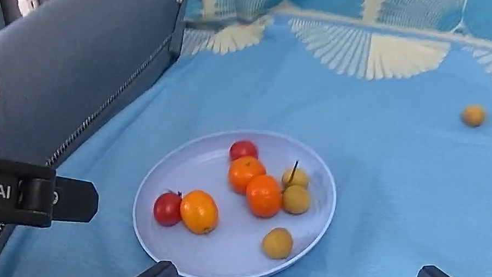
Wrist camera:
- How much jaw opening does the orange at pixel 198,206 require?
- 3.4cm
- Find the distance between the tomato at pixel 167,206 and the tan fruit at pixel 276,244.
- 11.2cm
